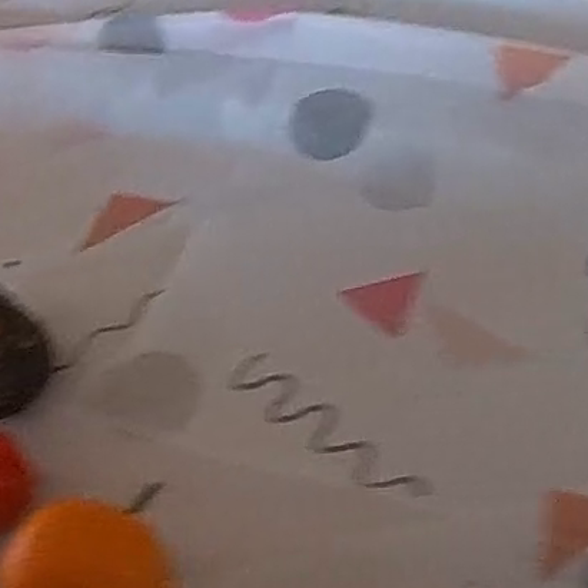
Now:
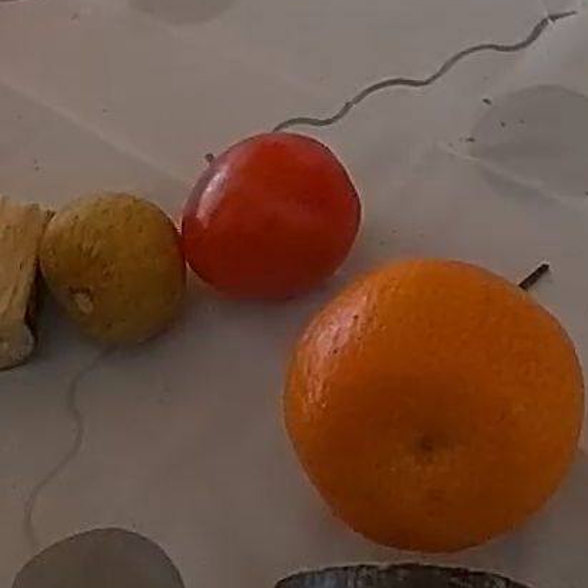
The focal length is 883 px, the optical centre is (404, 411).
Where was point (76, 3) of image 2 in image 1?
out of view
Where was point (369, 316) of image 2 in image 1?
[33, 544]
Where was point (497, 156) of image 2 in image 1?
[118, 412]
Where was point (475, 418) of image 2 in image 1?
out of view
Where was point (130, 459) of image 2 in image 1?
out of view
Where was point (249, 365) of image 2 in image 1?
out of view
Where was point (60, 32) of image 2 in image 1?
out of view
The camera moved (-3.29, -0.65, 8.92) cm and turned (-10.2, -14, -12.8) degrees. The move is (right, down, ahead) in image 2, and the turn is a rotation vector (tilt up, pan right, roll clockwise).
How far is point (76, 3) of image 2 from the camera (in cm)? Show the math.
Same point in image 1: out of view, so can't triangulate
Estimated depth ≈ 20.1 cm
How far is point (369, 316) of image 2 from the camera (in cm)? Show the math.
Same point in image 1: (33, 544)
Lens distortion: too large to triangulate
Estimated depth ≈ 11.2 cm
